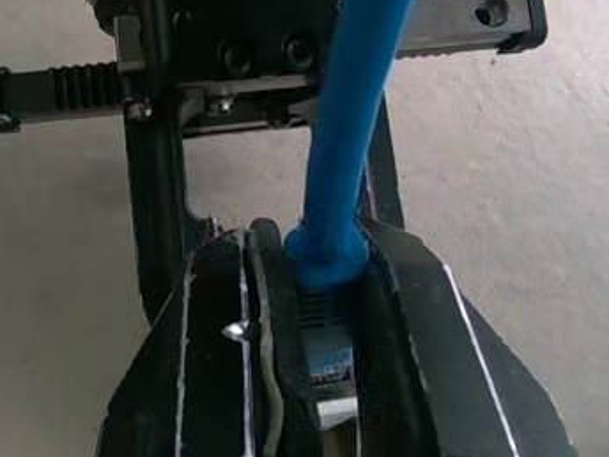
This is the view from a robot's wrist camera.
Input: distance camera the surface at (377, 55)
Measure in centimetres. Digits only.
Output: 6
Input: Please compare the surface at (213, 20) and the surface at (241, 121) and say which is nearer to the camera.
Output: surface at (213, 20)
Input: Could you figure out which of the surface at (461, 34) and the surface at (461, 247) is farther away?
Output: surface at (461, 247)
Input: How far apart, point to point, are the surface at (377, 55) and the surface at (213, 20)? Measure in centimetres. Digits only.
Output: 5
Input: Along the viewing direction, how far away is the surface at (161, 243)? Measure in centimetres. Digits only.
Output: 12
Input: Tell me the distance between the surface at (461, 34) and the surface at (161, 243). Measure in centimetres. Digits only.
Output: 7
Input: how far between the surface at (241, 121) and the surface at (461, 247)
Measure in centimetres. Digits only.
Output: 6
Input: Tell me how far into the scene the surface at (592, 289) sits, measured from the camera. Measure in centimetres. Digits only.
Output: 16
